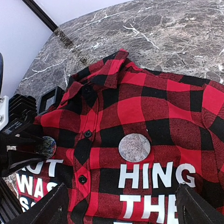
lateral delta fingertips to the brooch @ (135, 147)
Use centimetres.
For the brooch @ (135, 147): 1.6 cm right.

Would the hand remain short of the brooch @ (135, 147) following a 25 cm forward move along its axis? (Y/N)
N.

